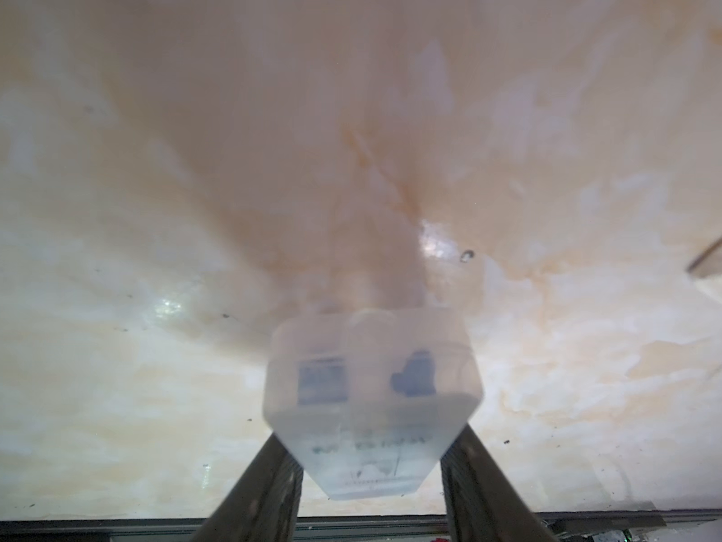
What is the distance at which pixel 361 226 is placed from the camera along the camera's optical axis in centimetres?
6.6

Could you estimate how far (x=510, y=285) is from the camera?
0.279 ft

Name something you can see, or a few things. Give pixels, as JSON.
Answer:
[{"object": "translucent case", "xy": [372, 390]}]

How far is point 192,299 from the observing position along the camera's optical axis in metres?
0.076

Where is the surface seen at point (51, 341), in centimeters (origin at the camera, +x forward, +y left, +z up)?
(8.1, 8.1, -1.7)

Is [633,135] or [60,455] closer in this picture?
[633,135]

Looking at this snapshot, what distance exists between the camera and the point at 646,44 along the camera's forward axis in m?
0.049

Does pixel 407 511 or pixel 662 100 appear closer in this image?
pixel 662 100

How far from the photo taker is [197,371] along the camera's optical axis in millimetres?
95

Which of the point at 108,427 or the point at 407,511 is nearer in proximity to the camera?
the point at 108,427

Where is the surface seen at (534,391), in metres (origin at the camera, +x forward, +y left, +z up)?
(0.128, -0.073, -0.047)

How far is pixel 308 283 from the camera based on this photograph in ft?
0.246

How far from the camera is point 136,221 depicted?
6.1 cm

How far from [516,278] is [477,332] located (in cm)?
2.3

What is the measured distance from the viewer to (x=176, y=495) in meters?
0.165

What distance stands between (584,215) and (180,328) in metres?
0.106

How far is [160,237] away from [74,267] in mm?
21

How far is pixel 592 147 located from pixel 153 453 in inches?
7.00
